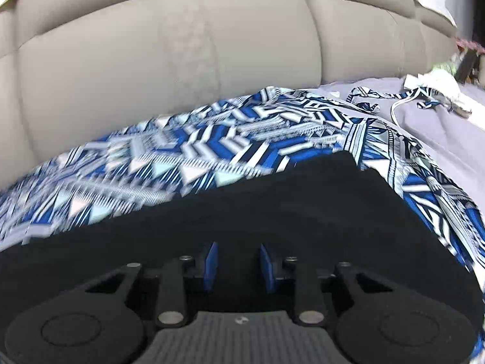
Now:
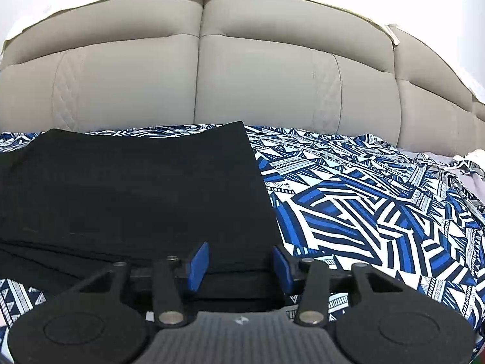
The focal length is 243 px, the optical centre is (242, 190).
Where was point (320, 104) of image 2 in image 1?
[181, 70]
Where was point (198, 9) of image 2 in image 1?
[12, 18]
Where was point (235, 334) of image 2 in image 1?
on the gripper
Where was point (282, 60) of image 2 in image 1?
[112, 32]
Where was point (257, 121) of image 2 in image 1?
[101, 130]
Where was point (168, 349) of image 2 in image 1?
on the gripper
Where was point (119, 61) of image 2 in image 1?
out of view
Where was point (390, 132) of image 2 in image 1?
[306, 71]
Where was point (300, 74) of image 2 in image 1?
[141, 39]
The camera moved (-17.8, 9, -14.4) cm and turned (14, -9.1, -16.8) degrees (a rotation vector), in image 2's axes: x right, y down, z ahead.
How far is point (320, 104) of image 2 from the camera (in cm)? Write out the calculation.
In image 1: (181, 70)
Lens distortion: too large to triangulate
Estimated depth ≈ 52.8 cm
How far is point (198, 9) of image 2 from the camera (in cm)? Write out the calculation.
In image 1: (12, 18)
Lens distortion: too large to triangulate
Estimated depth ≈ 48.0 cm
